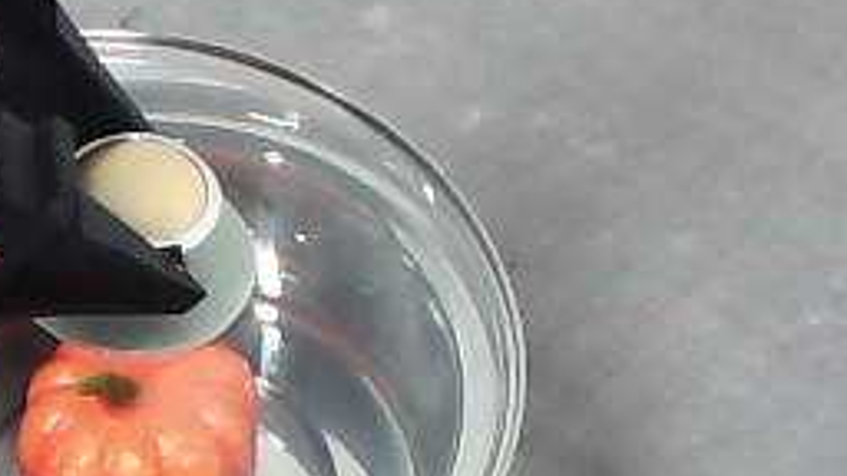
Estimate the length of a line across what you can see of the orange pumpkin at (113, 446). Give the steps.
Physical size ≈ 7.6 cm
Endpoints: (18, 446), (253, 446)
Size in pixels = 253 − 18 = 235 px
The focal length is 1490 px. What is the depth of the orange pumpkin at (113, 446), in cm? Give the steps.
Distance = focal length × physical size ÷ size in pixels = 1490 × 7.6 ÷ 235 = 48.2 cm
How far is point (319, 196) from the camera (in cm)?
50.9
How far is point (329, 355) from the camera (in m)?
0.55
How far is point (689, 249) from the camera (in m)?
0.66
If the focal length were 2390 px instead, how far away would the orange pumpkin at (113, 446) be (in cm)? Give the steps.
Distance = focal length × physical size ÷ size in pixels = 2390 × 7.6 ÷ 235 = 77.3 cm
